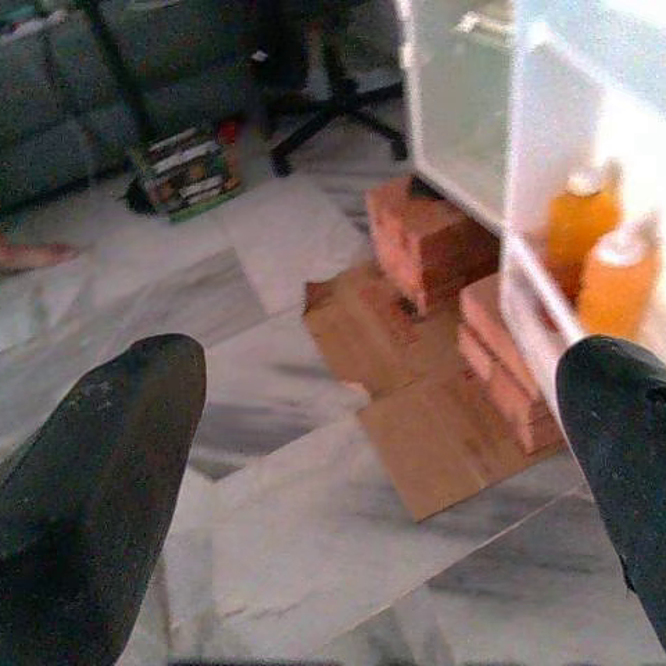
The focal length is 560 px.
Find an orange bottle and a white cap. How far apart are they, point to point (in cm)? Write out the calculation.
Orange bottle: pixel (620, 269), depth ≈ 49.6 cm
White cap: pixel (587, 181), depth ≈ 53.3 cm
Difference across the image ≈ 9.0 cm
Depth difference = 53.3 - 49.6 = 3.7 cm
Total distance = √(difference across the image² + depth difference²) = √(9.0² + 3.7²) = 9.7 cm
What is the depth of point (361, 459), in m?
0.929
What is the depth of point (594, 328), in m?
0.548
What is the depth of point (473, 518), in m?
0.836
